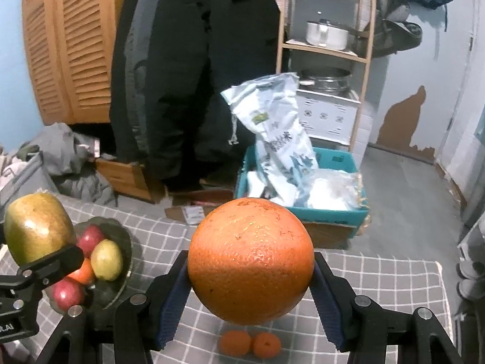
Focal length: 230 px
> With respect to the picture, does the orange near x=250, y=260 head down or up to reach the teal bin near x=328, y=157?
up
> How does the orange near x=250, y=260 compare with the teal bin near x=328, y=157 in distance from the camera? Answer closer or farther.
closer
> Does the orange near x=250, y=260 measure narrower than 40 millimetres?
Nope.
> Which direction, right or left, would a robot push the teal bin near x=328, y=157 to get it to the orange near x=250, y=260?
left
